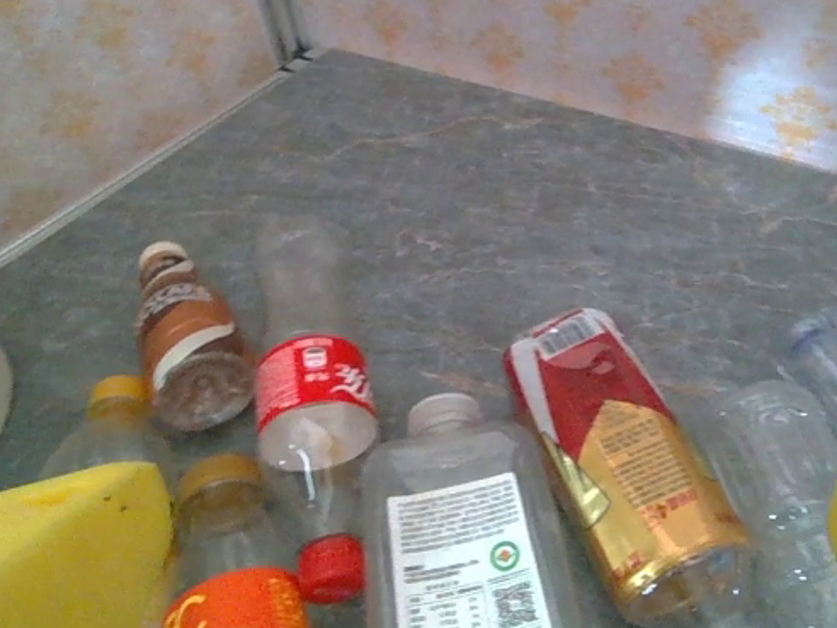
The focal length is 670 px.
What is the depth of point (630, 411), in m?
0.31
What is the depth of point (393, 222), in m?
0.52
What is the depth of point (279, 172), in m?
0.58
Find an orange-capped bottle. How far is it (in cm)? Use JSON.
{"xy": [239, 606], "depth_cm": 26.7}
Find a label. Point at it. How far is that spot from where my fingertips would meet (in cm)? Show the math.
Where the fingertips would meet: pixel (499, 493), depth ≈ 9.3 cm
Label: pixel (465, 570), depth ≈ 27.7 cm
Forward = object depth - fingertip depth = 27.7 - 9.3 = 18.4 cm
Right of the fingertips ≈ -1.4 cm
Down from the fingertips ≈ 10.2 cm
Distance = √(forward² + right² + down²) = √(18.4² + (-1.4)² + 10.2²) = 21.1 cm
